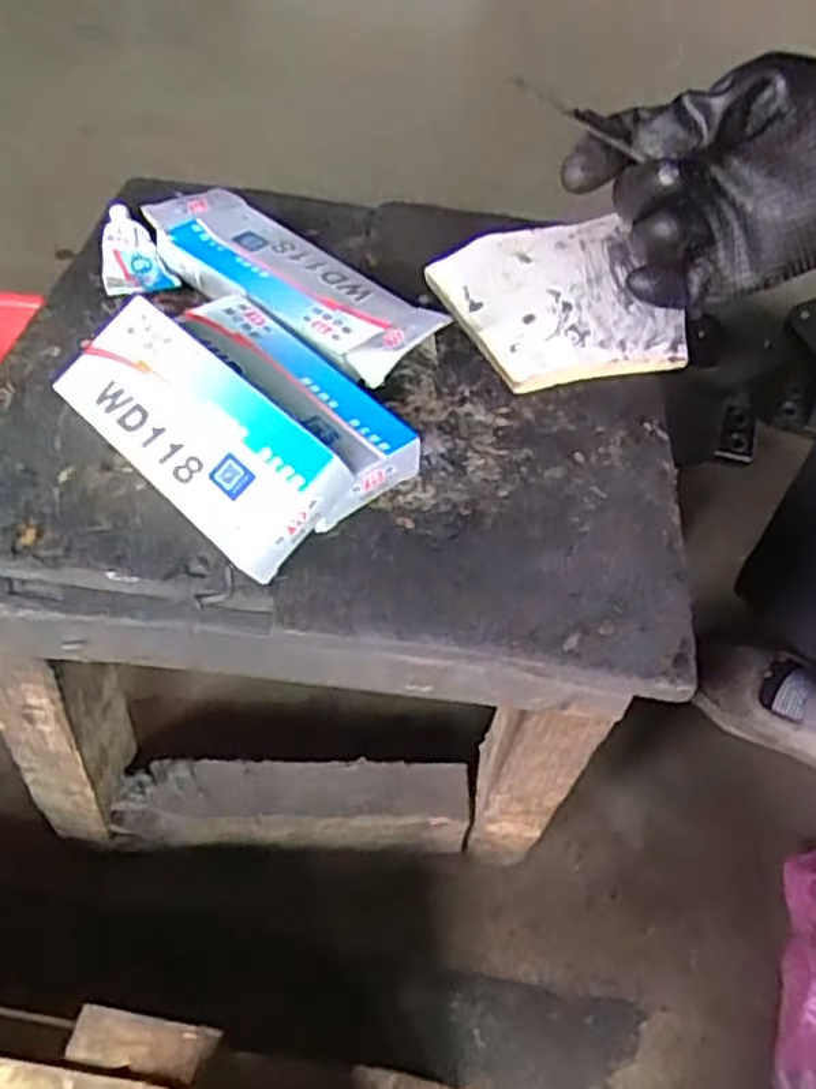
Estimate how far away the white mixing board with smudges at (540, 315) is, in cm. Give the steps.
Opposite edges: (425, 269), (688, 360)
Actual span ~ 17.3 cm
Span in the image = sqrt((688 - 425)**2 + (360 - 269)**2) = 278 px
Focal length ~ 860 px
Distance = focal length * actual span / span in the image = 860 * 17.3 / 278 = 53.5 cm
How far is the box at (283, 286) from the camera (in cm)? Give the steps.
Opposite edges: (141, 206), (404, 356)
Actual span ~ 17.5 cm
Span in the image = sqrt((404 - 141)**2 + (356 - 206)**2) = 303 px
Distance = focal length * actual span / span in the image = 860 * 17.5 / 303 = 49.7 cm
